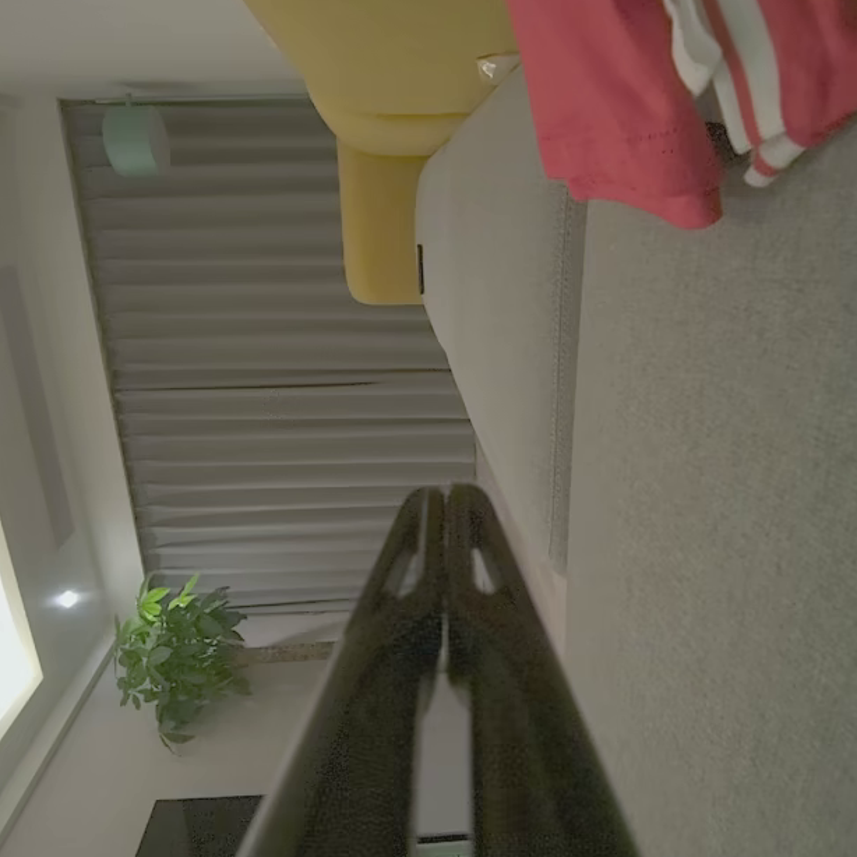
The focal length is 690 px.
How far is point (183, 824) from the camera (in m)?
2.852
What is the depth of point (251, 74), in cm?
284.7
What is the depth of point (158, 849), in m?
2.744
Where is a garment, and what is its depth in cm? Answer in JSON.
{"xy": [606, 50], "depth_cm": 19.4}
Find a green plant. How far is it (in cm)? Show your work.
Location: (173, 649)
Edge pixels: (174, 590), (183, 741)
Size in the image = √((183 − 174)² + (741 − 590)²) = 151 px
True size ≈ 76.0 cm
Distance from the camera = focal length × true size ÷ size in the image = 690 × 76.0 ÷ 151 = 347.3 cm
